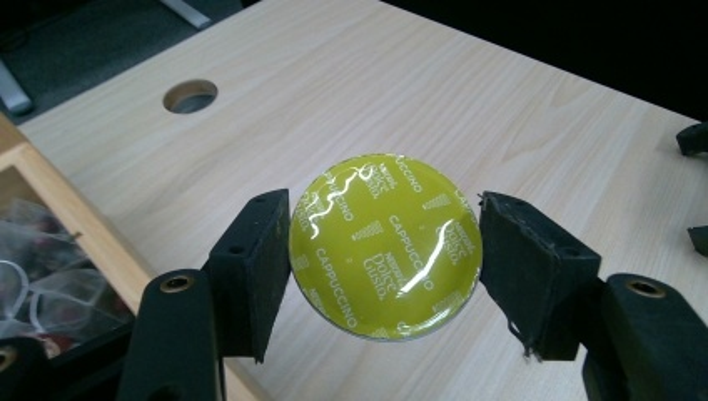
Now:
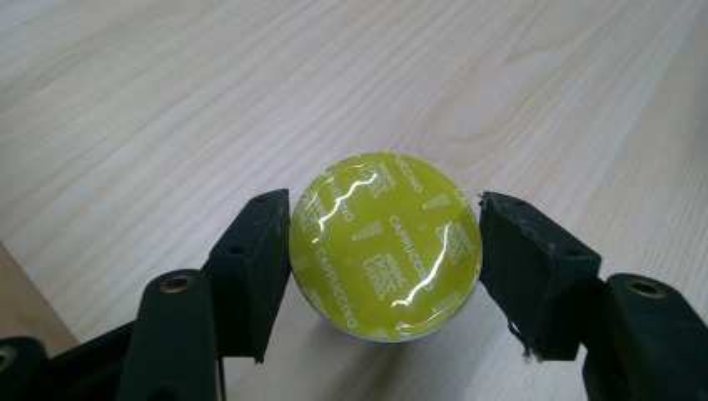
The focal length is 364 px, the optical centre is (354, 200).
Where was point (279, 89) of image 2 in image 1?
hidden
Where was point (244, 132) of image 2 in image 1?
hidden
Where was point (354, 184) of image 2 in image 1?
moved
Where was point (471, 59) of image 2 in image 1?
[478, 159]
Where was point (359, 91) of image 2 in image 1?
hidden
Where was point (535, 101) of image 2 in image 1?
[525, 189]
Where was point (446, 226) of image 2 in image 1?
moved
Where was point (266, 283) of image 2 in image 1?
on the gripper
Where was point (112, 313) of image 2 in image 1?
hidden
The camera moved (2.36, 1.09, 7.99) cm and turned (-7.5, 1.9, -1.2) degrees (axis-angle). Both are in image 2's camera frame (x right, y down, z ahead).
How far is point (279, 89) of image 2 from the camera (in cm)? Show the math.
In image 1: hidden, so can't triangulate
Depth ≈ 18.5 cm
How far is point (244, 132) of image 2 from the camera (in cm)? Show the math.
In image 1: hidden, so can't triangulate
Depth ≈ 17.1 cm
